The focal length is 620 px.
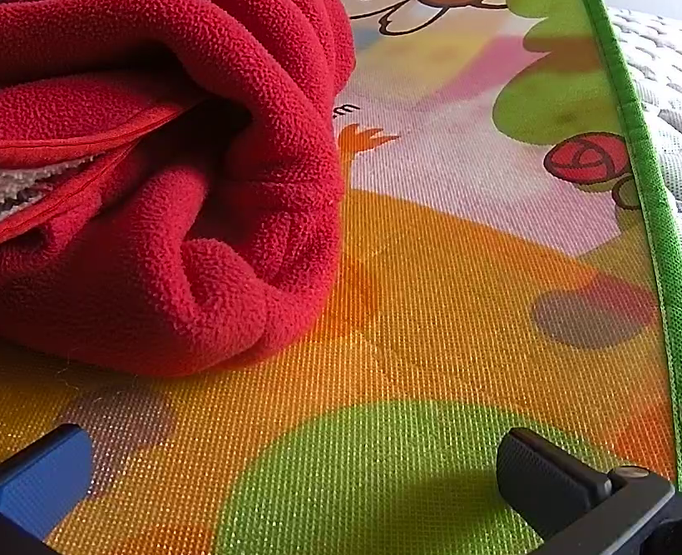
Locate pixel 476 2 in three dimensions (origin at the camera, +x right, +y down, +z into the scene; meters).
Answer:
(0.107, -0.213, 0.441)

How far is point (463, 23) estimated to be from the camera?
1.409 feet

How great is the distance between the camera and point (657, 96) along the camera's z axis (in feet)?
1.53

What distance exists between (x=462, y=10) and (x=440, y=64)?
85mm

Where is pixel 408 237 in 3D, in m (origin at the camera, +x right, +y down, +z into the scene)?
(0.026, -0.015, 0.236)

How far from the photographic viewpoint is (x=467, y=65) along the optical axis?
1.243ft

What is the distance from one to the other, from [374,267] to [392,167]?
0.08m

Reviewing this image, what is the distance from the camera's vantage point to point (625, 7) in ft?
3.45

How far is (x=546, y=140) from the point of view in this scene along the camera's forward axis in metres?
0.28

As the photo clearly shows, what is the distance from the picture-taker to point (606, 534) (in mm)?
74

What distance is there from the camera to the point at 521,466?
0.12m

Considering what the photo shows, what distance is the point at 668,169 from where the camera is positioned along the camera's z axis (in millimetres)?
347

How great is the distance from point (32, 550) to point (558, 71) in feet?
1.14

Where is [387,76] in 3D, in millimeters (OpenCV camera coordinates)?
(31, -131, 392)

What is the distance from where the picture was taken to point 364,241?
235mm

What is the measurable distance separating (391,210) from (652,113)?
0.30 meters
